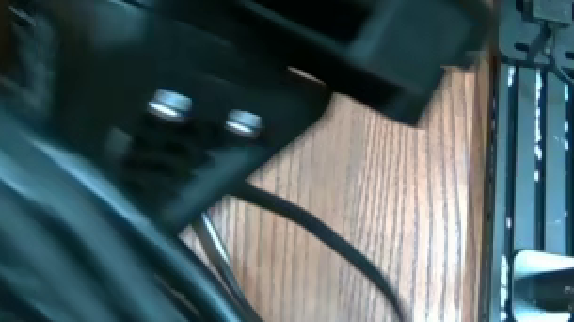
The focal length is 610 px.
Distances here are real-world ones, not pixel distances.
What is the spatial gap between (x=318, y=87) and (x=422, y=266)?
311 millimetres

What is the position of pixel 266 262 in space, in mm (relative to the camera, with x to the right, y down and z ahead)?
(-14, 64, 402)

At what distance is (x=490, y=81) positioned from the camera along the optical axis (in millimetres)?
440

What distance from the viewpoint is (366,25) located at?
8.7 cm

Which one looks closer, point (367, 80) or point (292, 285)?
point (367, 80)

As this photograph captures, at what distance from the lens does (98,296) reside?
75 millimetres

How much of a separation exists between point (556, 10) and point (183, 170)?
384 millimetres

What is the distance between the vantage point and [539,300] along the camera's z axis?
0.381 metres

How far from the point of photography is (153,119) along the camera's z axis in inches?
4.10

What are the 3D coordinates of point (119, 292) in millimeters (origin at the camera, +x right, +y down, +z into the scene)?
(-20, 16, 76)

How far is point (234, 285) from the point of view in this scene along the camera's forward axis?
1.304 feet

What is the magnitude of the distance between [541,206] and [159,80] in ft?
1.199

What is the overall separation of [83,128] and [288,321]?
319 millimetres

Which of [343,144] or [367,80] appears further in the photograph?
[343,144]

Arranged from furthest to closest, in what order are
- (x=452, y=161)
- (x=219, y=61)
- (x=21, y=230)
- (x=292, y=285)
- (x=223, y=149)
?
(x=452, y=161), (x=292, y=285), (x=223, y=149), (x=219, y=61), (x=21, y=230)

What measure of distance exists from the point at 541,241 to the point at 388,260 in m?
0.098

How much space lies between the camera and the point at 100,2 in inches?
3.40

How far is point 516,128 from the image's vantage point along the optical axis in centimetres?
41.4

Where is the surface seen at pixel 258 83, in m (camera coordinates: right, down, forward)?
(-0.005, -0.014, 0.110)

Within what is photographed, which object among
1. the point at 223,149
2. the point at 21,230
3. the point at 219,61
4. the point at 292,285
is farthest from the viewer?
the point at 292,285

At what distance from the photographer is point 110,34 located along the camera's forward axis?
0.087m

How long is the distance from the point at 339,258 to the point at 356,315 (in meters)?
0.036

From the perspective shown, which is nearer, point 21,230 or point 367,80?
point 21,230
